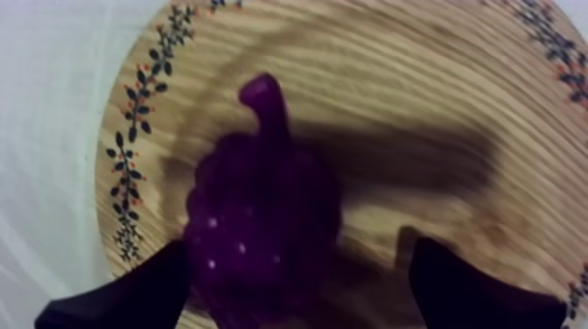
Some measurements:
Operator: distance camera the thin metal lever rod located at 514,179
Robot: Thin metal lever rod not visible
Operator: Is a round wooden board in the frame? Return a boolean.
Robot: True
